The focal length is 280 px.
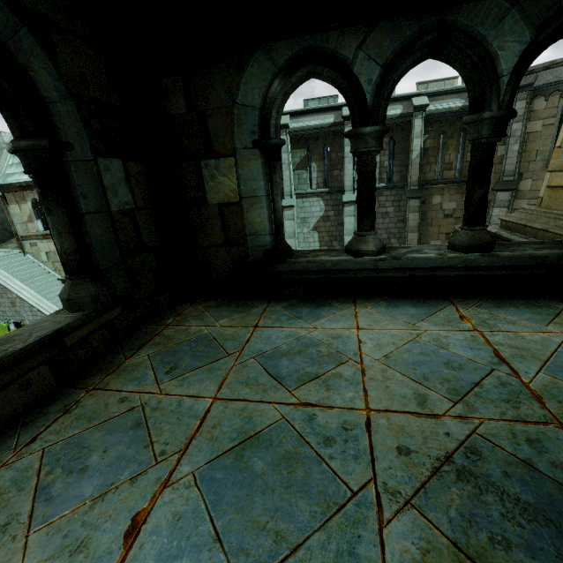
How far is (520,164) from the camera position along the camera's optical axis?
13.8 metres

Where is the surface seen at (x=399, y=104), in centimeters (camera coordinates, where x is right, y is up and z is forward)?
(636, 955, 1524)

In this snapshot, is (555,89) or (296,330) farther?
(555,89)

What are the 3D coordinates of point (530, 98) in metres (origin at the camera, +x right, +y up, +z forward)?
(11.39, 8.36, 12.90)

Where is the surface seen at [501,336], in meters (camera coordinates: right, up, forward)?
(1.57, -0.39, 2.02)

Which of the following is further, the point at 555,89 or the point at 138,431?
the point at 555,89

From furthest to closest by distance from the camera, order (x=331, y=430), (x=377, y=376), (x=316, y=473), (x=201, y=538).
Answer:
(x=377, y=376)
(x=331, y=430)
(x=316, y=473)
(x=201, y=538)

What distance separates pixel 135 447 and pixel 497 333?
2.43 m

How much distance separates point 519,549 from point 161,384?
71.5 inches

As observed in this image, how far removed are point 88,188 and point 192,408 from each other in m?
1.79

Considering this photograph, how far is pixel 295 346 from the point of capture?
2.13m

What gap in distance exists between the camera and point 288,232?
711 inches

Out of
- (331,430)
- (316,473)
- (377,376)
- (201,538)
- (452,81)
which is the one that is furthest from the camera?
(452,81)

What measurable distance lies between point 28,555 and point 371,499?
1.25m

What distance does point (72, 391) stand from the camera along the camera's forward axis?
72.8 inches

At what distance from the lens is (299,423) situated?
4.75 ft

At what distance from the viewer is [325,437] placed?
1.36 meters

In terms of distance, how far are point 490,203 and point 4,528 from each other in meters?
19.5

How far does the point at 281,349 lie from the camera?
2.10 meters

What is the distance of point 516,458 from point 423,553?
1.98 ft

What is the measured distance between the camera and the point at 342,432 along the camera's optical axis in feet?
4.49

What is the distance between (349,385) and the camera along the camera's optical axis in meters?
1.68

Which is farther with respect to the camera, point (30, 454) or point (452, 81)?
point (452, 81)
